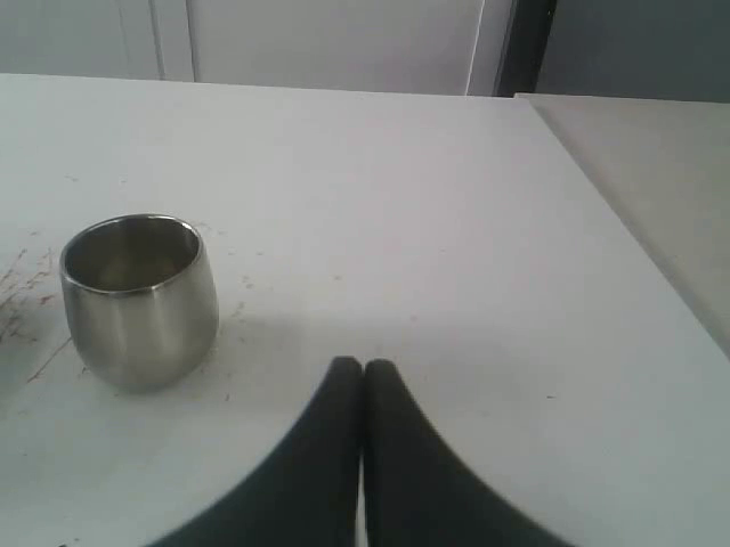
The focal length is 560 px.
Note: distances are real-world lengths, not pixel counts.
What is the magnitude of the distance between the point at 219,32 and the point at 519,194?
0.72 m

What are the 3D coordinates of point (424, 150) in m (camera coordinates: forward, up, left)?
(0.578, 0.101, -0.063)

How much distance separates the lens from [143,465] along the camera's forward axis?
277 mm

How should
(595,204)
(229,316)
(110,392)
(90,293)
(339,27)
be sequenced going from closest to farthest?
(90,293)
(110,392)
(229,316)
(595,204)
(339,27)

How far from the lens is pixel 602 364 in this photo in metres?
0.36

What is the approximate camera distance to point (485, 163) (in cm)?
56.5

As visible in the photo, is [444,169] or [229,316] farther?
[444,169]

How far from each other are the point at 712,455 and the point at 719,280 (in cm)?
18.0

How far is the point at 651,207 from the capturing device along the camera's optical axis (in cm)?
52.4

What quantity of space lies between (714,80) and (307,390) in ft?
3.35

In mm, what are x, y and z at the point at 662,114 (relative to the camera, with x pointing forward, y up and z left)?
(721, 171, -379)

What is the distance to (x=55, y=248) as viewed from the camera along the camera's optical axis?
409 millimetres

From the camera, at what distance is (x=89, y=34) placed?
3.200 feet

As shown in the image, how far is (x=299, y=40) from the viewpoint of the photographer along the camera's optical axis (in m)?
1.04

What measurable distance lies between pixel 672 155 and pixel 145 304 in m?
0.58

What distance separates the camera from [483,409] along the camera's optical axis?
0.32 metres

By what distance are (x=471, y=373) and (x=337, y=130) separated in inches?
13.40

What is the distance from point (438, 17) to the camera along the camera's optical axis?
1.07 metres

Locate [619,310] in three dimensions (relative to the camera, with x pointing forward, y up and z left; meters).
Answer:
(0.400, -0.043, -0.181)

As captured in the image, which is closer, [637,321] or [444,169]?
[637,321]

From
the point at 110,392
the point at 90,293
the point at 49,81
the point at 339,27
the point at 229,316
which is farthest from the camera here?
the point at 339,27

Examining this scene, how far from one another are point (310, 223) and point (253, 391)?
17.3cm

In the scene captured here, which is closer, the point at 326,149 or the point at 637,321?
the point at 637,321
